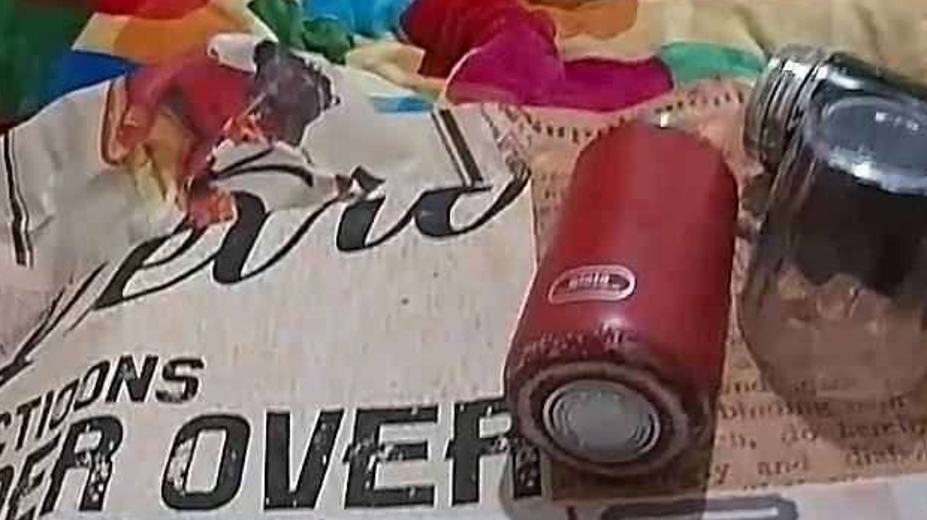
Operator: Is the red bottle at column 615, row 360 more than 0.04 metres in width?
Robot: Yes
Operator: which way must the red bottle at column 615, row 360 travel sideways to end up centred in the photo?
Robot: Left
